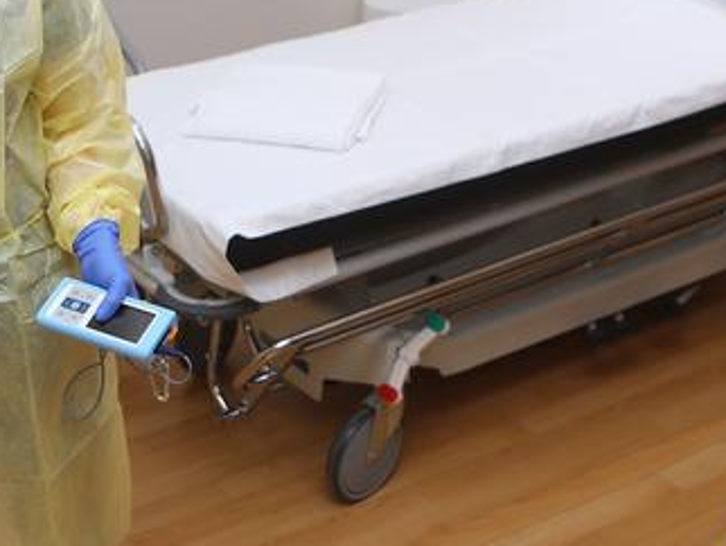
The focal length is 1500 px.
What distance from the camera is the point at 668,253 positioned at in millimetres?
3132

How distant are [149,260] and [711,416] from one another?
1195mm

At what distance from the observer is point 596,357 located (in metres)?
3.26

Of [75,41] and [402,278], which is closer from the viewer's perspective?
[75,41]

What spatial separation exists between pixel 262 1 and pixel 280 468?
66.0 inches

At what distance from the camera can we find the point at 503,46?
304cm

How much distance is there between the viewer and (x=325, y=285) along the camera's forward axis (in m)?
2.52

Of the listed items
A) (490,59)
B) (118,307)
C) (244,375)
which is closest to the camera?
(118,307)

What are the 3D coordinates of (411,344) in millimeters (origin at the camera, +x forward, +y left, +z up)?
(2663, -85, -125)

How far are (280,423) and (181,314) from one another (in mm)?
542

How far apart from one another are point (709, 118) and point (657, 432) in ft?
2.05

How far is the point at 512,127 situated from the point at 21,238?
1.07 meters

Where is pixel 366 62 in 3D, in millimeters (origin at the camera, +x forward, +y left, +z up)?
(2986, -7, 420)

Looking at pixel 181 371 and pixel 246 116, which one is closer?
pixel 181 371

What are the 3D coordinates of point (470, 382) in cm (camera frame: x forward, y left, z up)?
(317, -22, -23)

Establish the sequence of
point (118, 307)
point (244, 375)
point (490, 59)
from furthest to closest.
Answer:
point (490, 59), point (244, 375), point (118, 307)

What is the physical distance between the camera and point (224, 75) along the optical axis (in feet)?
9.54

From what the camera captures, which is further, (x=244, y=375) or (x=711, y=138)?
(x=711, y=138)

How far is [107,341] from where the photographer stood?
177cm

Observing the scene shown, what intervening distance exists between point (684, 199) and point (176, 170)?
1.01 meters

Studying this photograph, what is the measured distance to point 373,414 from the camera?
8.89 ft

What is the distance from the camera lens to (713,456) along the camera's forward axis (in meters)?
2.94

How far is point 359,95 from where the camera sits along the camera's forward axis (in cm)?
273
